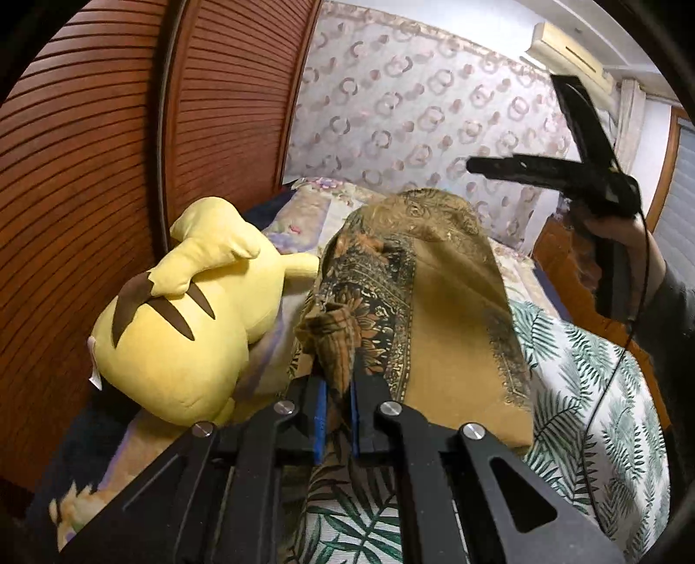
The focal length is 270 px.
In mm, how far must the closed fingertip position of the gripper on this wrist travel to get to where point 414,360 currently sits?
42

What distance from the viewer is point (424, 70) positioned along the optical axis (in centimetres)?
135.5

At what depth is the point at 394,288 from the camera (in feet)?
0.60

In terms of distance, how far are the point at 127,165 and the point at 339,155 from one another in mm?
1753

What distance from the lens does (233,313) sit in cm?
38.1

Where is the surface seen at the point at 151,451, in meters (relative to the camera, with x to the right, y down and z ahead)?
(-0.286, 0.240, 0.274)

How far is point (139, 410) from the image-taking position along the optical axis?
1.031 ft

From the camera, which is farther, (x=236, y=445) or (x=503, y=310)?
(x=503, y=310)

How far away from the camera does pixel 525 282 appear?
107.3 cm

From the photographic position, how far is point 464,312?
0.589 feet

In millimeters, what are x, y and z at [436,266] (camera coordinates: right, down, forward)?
(79, -21, 212)

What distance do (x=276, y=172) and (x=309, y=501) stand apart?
1.15 meters

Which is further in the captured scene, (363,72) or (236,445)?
(363,72)

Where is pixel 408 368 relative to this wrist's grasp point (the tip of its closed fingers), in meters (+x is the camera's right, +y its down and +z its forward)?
(0.036, 0.007, 0.006)

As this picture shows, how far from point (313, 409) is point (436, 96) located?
211.4 centimetres

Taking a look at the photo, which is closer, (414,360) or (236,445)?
(236,445)

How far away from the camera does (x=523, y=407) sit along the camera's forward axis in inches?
4.74

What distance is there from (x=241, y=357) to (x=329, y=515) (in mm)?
312

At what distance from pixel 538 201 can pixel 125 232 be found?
100.35 inches

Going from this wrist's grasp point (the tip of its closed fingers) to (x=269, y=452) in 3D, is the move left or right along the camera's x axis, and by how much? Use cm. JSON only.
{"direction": "left", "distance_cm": 1.8}

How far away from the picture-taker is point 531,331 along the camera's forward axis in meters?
0.28

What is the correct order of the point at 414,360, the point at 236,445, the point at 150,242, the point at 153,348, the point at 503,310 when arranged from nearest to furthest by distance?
the point at 236,445
the point at 414,360
the point at 503,310
the point at 153,348
the point at 150,242

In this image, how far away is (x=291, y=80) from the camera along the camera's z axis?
79.8 centimetres

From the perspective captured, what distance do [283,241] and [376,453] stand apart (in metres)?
0.67

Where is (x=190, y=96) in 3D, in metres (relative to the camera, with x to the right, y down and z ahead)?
(-0.316, -0.409, 0.384)

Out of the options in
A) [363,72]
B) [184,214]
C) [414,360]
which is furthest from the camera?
[363,72]

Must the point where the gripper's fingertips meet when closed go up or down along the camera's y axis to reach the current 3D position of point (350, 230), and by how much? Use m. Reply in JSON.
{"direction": "up", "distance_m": 0.089}
